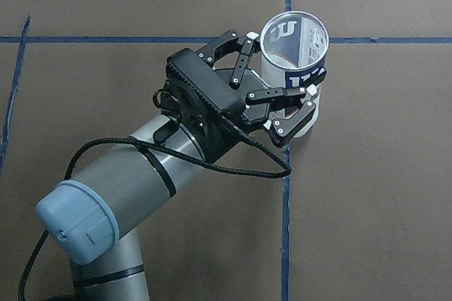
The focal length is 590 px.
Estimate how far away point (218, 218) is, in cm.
79.9
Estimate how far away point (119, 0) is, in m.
0.925
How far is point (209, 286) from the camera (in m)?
0.768
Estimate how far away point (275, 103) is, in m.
0.658
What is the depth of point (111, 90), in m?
0.865
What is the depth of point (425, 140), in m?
0.845
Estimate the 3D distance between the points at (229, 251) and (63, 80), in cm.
35.6
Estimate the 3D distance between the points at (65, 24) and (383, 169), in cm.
52.8
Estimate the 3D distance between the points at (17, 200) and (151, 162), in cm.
35.5
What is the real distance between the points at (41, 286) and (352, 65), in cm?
52.4
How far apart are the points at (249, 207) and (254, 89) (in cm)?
22.7
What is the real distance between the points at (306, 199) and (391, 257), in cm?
13.8
